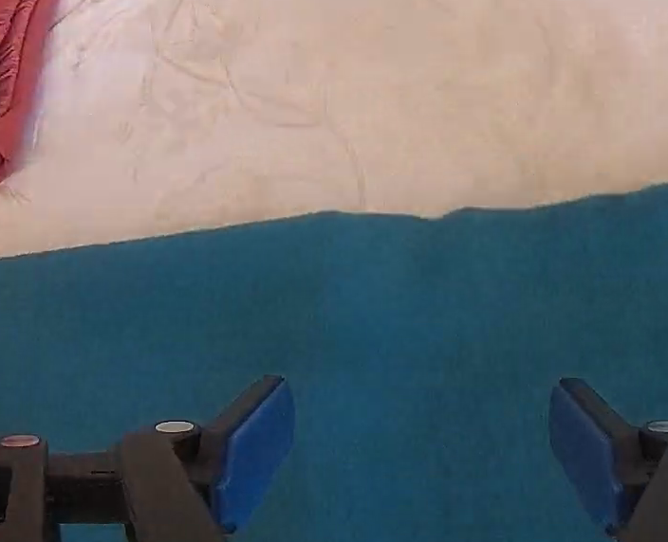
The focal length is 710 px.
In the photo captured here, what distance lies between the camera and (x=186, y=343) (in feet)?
0.78

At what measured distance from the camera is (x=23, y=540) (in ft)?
0.24

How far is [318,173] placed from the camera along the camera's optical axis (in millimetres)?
265

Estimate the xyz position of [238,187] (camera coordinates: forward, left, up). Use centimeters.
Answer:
(27.3, 3.7, 3.2)

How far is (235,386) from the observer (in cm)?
22.8

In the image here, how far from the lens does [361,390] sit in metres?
0.22

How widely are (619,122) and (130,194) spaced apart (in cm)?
19.6

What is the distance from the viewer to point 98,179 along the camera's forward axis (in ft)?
0.98

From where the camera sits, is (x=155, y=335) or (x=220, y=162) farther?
(x=220, y=162)

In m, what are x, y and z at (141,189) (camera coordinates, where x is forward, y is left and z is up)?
(0.287, 0.080, 0.033)

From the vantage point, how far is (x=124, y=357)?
0.24 meters

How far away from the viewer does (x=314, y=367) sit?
0.746 feet

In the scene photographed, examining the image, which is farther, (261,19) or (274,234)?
(261,19)

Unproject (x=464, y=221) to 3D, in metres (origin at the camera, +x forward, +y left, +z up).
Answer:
(0.239, -0.044, 0.017)

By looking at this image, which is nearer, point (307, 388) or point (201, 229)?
point (307, 388)

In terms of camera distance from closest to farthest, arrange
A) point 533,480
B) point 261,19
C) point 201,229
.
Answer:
point 533,480 → point 201,229 → point 261,19

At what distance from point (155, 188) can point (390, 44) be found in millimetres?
114

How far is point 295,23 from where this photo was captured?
30.5 centimetres

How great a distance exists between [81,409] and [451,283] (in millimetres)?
137

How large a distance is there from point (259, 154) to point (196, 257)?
0.171ft

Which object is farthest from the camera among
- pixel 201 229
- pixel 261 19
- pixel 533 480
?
pixel 261 19

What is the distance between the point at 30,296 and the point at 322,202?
122 mm

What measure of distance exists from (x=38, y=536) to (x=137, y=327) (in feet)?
0.58
